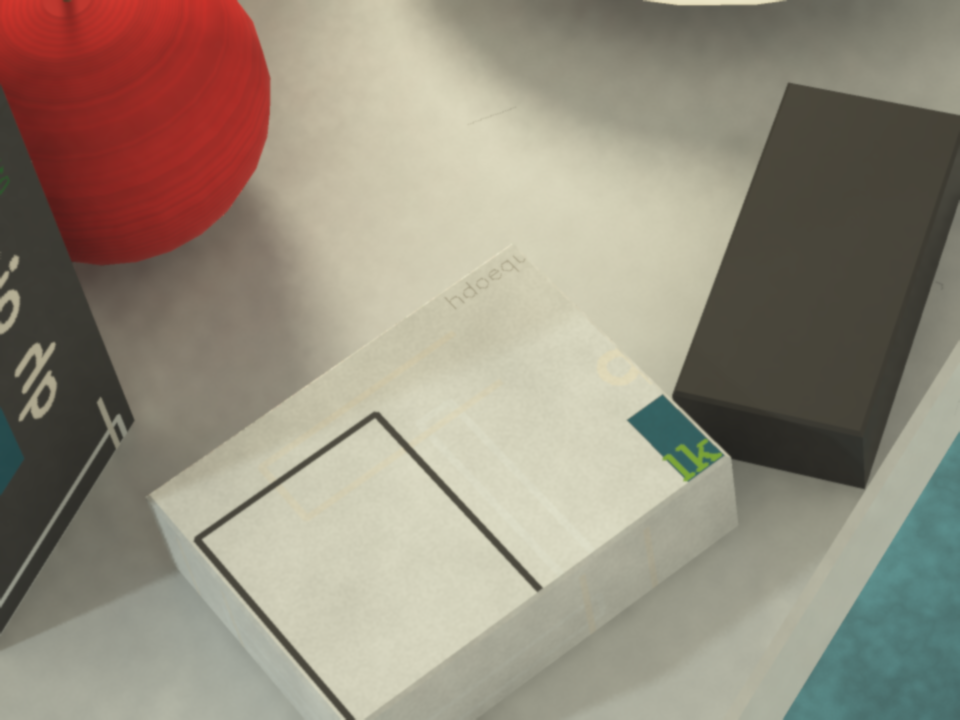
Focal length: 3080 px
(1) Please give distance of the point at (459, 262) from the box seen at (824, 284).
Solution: 0.084 meters.
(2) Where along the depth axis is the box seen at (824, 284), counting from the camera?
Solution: 0.620 meters.
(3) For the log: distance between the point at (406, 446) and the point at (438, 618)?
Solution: 0.040 meters.
